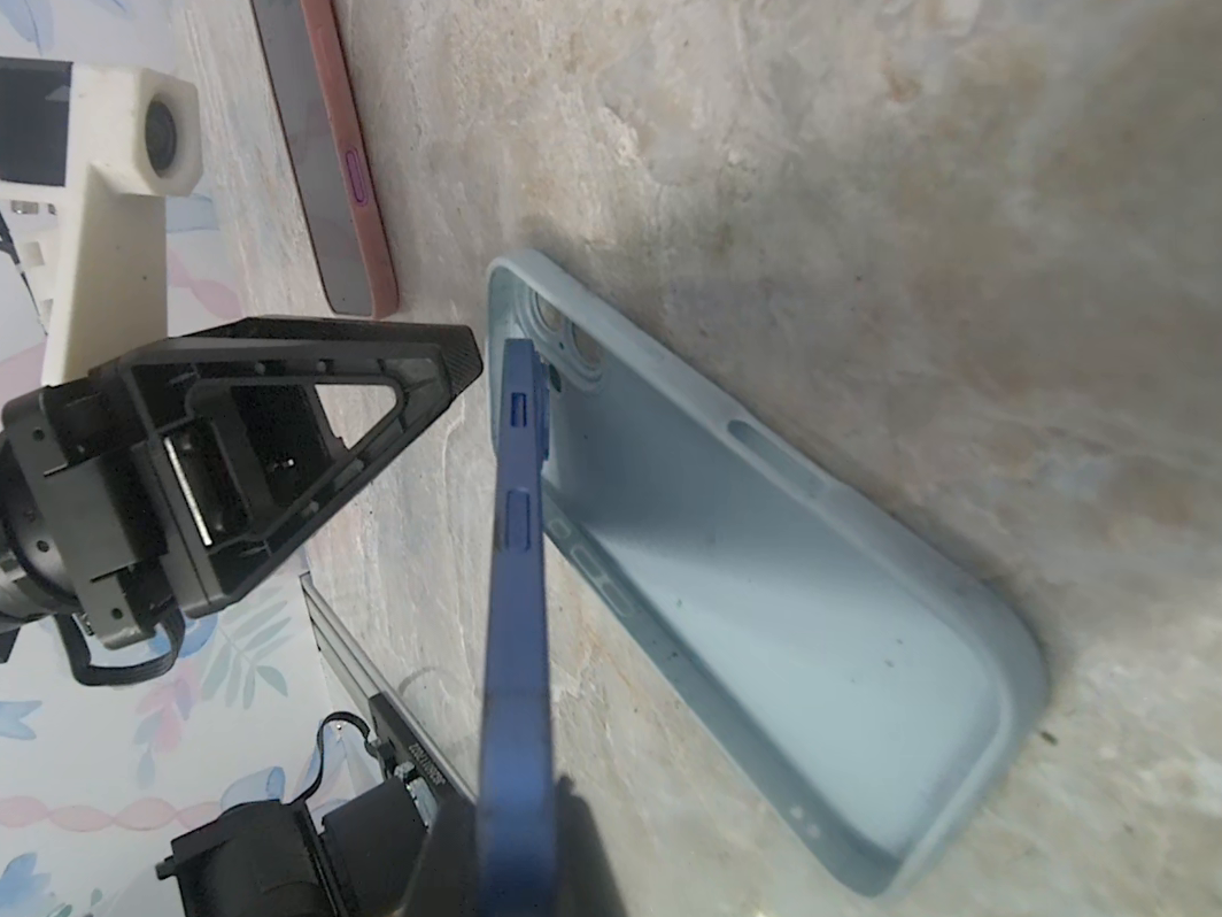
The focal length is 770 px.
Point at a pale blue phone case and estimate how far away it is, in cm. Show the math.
Pixel: (840, 652)
Edges: (494, 263), (976, 802)
Apparent span = sqrt((976 - 494)**2 + (802 - 263)**2) = 723 px
Physical span ~ 15.3 cm
Depth = focal length * physical span / apparent span = 770 * 15.3 / 723 = 16.3 cm
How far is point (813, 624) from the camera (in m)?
0.154
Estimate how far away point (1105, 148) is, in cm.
9.1
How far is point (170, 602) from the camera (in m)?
0.204
